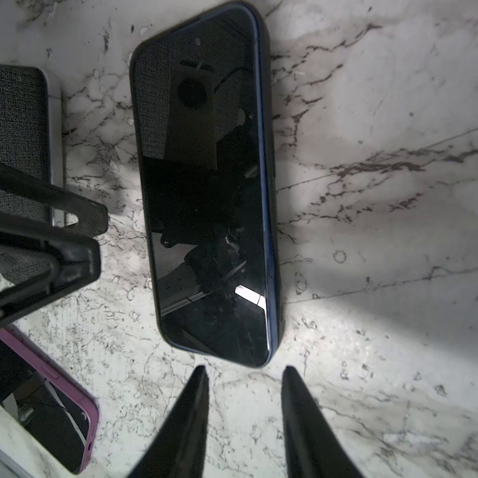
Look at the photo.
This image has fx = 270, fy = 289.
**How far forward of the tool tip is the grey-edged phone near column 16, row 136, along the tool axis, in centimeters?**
~12.2 centimeters.

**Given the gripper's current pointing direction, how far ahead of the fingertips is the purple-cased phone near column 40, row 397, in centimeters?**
~7.5 centimeters.

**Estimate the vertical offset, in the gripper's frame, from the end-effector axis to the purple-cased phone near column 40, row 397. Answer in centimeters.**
12.2 centimeters down.

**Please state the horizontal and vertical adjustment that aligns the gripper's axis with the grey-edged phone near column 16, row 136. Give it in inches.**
5.8 inches to the left, then 2.4 inches up.

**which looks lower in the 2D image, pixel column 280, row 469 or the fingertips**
Pixel column 280, row 469.

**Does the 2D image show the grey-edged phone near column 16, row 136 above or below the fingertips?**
Above.

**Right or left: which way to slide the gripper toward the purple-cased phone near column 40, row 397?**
Left.

